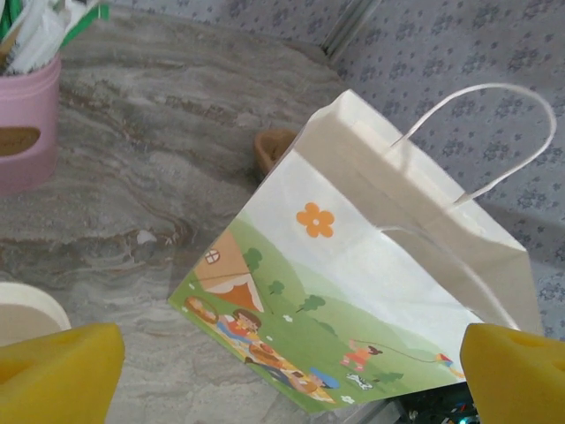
**Splitting the image down the middle and listing items per half, on which half's list, right or left, does the pink cup at 28,96 appear?**
Left

**Which way, right or left, would I slide the gripper in a photo edit to move it toward the pink cup at 28,96?**
Left

**Is a small rightward camera yaw a good way to centre the paper cup at 30,314?**
No

**If the paper cup at 30,314 switched sides relative to the gripper, would it end up on the camera's right?**
Yes

